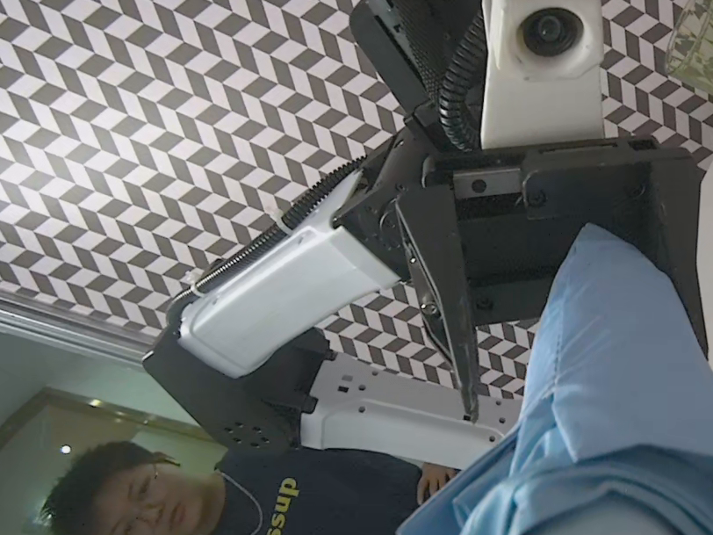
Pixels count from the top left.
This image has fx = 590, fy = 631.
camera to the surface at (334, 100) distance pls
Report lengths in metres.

0.726 metres

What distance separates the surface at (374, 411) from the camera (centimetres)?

46.8 centimetres

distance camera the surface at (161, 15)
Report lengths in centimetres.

72.6 centimetres

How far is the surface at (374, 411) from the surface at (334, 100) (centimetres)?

38.4 centimetres

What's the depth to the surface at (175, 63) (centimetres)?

74.8 centimetres

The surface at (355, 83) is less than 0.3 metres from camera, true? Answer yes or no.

no

